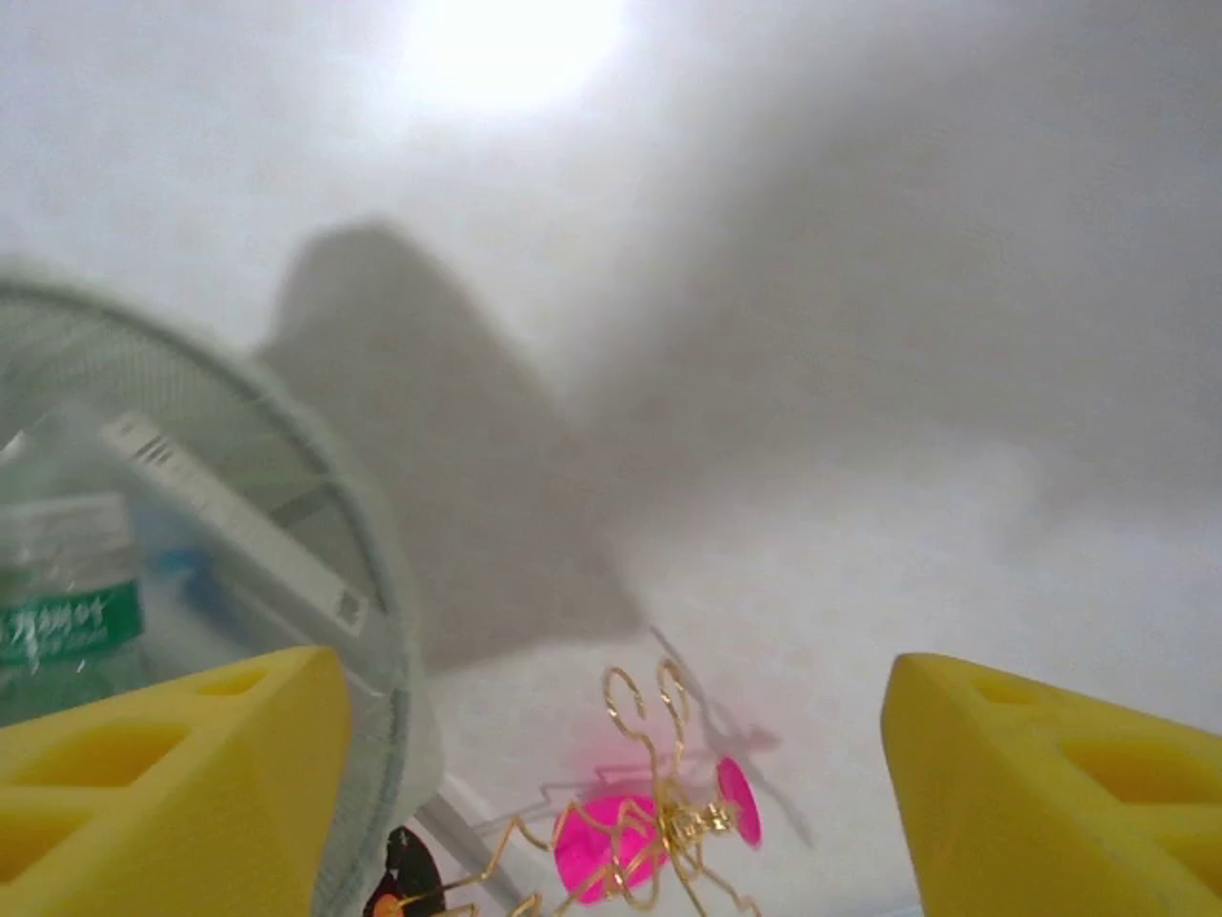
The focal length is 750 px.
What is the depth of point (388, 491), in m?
0.57
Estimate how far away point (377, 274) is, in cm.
49.4
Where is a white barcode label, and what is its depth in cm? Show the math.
Pixel: (159, 459)
Opposite edges: (112, 421), (364, 627)
Apparent size = sqrt((364 - 112)^2 + (627 - 421)^2) = 325 px
Physical size ≈ 12.8 cm
Distance = focal length * physical size / apparent size = 750 * 12.8 / 325 = 29.5 cm
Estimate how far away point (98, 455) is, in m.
0.27
